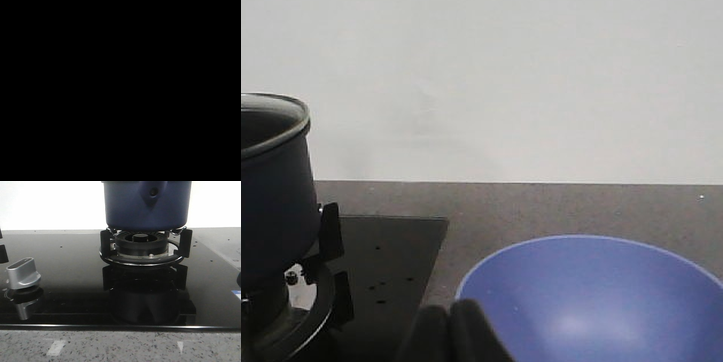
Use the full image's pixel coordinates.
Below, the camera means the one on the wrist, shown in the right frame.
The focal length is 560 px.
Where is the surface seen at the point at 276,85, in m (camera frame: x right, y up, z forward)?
(-0.227, 0.106, 0.617)

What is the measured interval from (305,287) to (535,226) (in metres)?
0.221

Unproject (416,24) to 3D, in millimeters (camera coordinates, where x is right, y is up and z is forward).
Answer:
(-69, 162, 586)

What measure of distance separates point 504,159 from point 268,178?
34.9 cm

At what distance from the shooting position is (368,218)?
555mm

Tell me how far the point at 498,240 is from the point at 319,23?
297 mm

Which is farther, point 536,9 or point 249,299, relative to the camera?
point 536,9

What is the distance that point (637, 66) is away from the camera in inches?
23.45

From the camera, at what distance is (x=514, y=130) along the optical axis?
2.060 ft

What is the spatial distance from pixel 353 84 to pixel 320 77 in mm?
36

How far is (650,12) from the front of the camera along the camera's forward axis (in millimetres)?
575

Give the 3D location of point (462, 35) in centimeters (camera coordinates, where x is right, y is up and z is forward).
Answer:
(-2.1, 15.1, 59.0)

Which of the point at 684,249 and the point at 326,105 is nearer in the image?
the point at 684,249

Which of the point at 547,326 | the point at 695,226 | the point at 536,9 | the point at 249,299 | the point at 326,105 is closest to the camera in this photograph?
the point at 249,299

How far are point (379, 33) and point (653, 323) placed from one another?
40.2 centimetres

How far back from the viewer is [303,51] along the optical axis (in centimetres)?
60.1

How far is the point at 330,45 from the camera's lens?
59.8 cm

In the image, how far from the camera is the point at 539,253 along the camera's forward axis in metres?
0.371

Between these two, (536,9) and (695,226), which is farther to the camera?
(536,9)

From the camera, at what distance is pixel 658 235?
520 millimetres

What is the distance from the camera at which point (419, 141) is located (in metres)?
0.637

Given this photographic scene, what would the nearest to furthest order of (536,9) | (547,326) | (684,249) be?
1. (547,326)
2. (684,249)
3. (536,9)

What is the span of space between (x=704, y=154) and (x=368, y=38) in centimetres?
38.4
